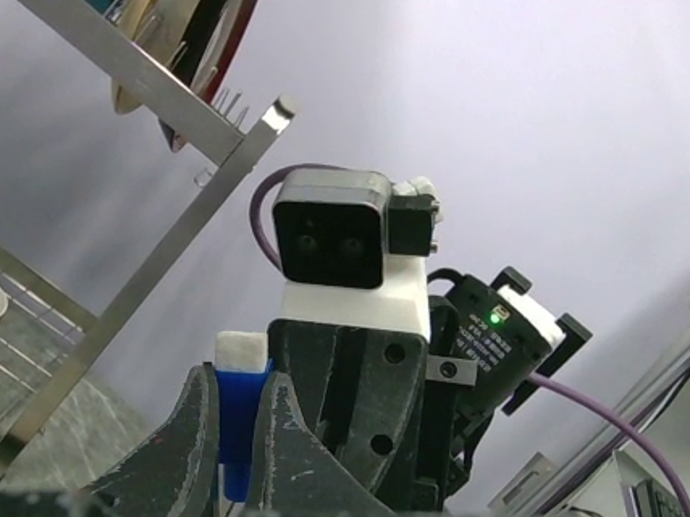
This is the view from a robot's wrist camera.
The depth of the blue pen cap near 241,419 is 106 mm.
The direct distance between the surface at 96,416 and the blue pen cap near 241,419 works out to 693 mm.
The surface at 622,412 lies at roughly 819 mm from the camera.
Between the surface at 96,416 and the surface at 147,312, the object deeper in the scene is the surface at 147,312.
